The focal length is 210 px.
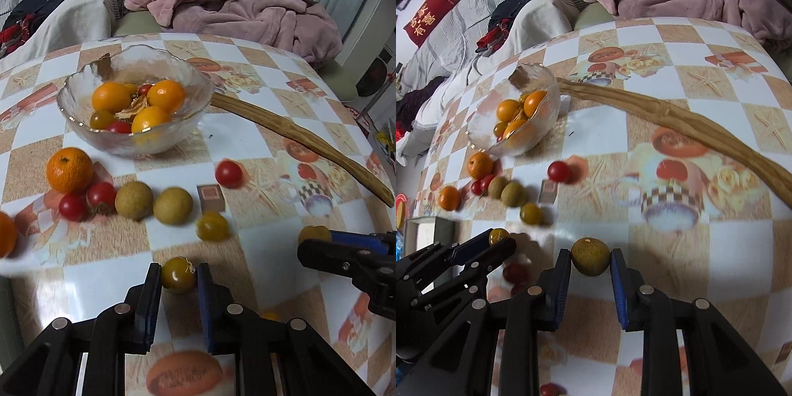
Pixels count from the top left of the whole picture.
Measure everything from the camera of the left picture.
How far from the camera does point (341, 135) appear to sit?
0.26m

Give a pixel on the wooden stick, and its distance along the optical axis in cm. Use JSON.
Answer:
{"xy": [306, 136], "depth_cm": 21.2}

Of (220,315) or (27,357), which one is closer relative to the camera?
(27,357)

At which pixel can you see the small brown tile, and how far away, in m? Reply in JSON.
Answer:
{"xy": [210, 197], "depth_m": 0.163}

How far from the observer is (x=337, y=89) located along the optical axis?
0.59 m

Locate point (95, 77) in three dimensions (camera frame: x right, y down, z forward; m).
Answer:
(-0.097, -0.122, 0.162)

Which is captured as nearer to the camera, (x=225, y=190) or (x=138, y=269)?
(x=138, y=269)

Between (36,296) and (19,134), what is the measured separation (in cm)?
17.1

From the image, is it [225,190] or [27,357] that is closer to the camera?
[27,357]

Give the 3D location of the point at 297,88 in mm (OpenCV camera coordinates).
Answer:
(169, -184, 283)

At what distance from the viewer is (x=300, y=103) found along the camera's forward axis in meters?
0.26

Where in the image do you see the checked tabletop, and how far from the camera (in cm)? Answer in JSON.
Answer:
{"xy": [251, 241], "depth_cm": 15.3}

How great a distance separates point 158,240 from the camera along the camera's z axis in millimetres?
140

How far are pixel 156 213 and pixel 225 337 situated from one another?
0.09 m

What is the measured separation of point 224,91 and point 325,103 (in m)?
0.20

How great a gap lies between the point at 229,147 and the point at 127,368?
20.0cm

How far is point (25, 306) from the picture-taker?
0.10 meters

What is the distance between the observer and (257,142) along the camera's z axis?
0.659ft

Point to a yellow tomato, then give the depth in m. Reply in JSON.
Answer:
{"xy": [177, 279], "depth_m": 0.105}

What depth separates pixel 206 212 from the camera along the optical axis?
143 mm

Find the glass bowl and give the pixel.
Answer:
(194,77)

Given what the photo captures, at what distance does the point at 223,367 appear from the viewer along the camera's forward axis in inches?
4.24

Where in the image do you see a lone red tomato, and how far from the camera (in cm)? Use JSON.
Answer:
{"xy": [229, 173], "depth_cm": 15.6}
